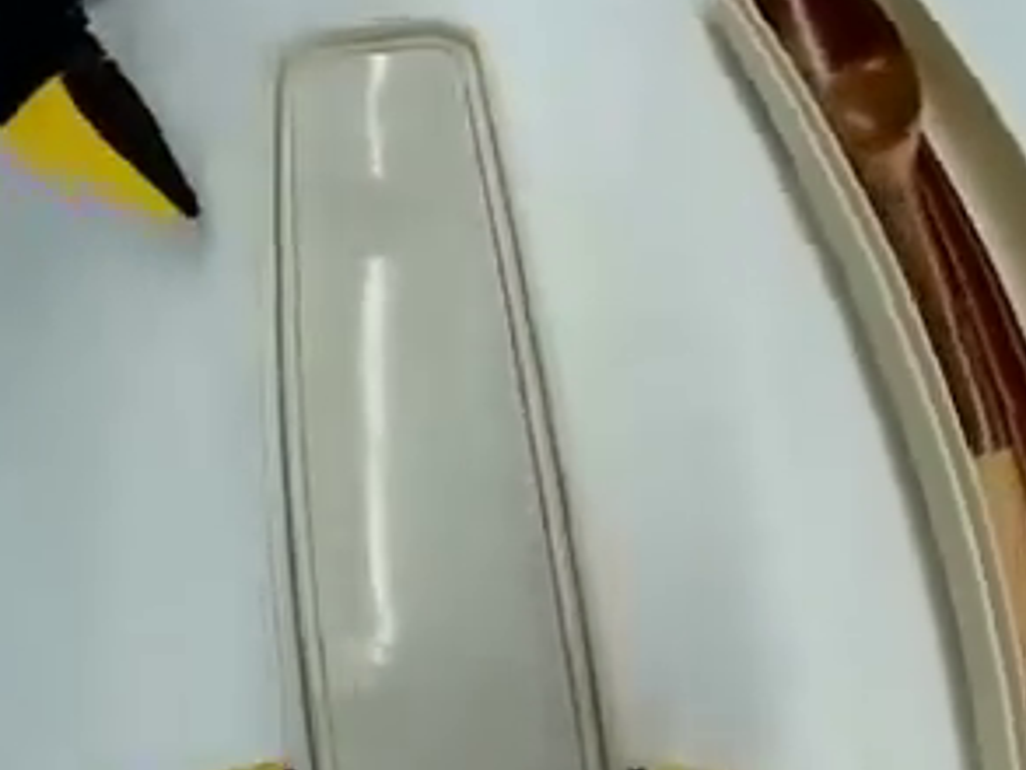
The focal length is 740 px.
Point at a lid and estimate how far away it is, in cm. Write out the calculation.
Location: (418, 547)
Opposite edges: (292, 577), (565, 534)
Apparent size = √((565 - 292)² + (577 - 534)²) = 276 px
True size ≈ 5.3 cm
Distance from the camera = focal length · true size / apparent size = 740 · 5.3 / 276 = 14.2 cm
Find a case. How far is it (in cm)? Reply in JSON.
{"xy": [898, 330], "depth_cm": 12.2}
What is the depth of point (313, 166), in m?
0.174
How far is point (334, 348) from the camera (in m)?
0.156
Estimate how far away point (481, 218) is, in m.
0.160
